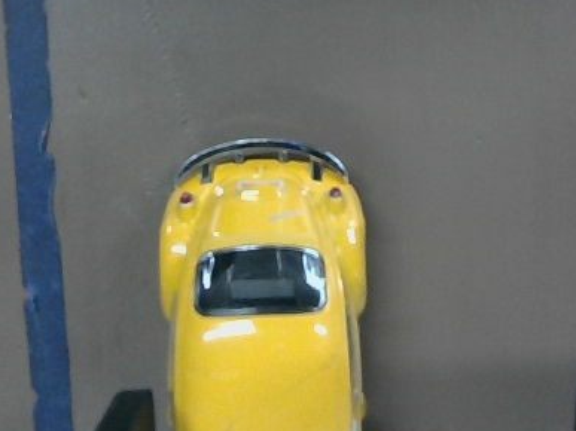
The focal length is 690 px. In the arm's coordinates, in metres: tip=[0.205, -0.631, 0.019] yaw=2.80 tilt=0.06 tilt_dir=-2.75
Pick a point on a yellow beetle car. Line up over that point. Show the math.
Yellow beetle car: at (262, 250)
Spot straight below the gripper: (362, 408)
Gap right in the image ≈ -0.023 m
Gap up in the image ≈ 0.040 m
Image right, in the arm's axes = (cos(yaw), sin(yaw)) = (cos(2.80), sin(2.80)) = (-0.942, 0.335)
Image up, in the arm's axes = (-sin(yaw), cos(yaw)) = (-0.335, -0.942)
Move = gap right × image right + gap up × image up = -0.023 × (-0.942, 0.335) + 0.040 × (-0.335, -0.942) = (0.008, -0.045) m
New position = tip + move = (0.205, -0.631) + (0.008, -0.045) = (0.213, -0.676) m
Distance to move = √(0.008² + (-0.045)²) = 0.046 m
Lined up to begin with (within 0.02 m)? 0.046 ≥ 0.02, so no
